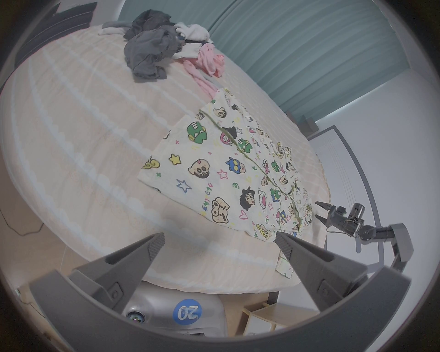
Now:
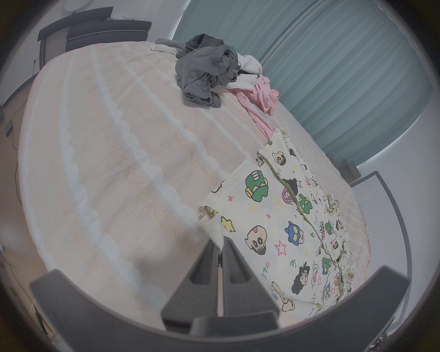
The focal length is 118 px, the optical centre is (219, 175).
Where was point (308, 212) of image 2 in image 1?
[248, 151]
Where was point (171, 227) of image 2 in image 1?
[139, 162]
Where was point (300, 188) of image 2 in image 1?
[240, 134]
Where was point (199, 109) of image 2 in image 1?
[148, 83]
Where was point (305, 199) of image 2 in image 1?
[246, 142]
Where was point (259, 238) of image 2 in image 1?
[203, 167]
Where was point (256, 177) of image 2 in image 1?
[195, 126]
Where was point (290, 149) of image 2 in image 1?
[233, 105]
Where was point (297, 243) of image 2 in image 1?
[238, 172]
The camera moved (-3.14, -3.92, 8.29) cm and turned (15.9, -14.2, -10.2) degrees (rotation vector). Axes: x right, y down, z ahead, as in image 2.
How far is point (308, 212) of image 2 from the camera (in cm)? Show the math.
In image 1: (248, 151)
Lens distortion: too large to triangulate
Estimated depth ≈ 21.7 cm
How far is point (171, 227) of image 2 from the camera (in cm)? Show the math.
In image 1: (139, 162)
Lens distortion: too large to triangulate
Estimated depth ≈ 10.1 cm
